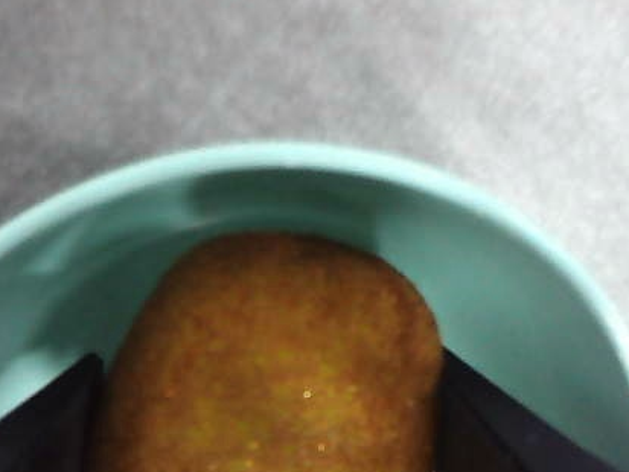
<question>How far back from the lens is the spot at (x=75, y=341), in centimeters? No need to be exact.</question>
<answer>13 cm.</answer>
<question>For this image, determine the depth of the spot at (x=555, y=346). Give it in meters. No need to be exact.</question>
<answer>0.14 m.</answer>
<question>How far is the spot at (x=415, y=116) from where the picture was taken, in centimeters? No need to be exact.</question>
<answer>15 cm.</answer>
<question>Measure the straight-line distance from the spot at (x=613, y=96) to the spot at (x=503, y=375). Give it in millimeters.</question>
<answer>63 mm.</answer>
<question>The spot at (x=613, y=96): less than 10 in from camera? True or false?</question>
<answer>True.</answer>
